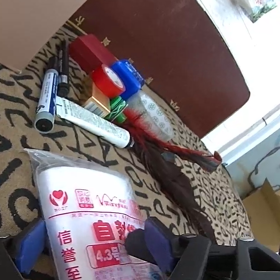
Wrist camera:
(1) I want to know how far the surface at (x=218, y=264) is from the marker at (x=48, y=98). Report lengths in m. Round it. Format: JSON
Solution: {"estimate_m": 0.20}
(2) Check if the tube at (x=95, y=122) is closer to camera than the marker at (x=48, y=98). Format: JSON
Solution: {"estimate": false}
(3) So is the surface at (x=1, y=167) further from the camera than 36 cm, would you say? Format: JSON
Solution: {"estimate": false}
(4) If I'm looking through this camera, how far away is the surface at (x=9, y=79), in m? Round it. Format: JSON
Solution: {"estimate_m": 0.22}
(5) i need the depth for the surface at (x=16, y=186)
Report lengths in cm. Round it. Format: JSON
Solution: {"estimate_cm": 15}
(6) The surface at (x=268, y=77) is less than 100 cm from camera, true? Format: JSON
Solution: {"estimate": true}
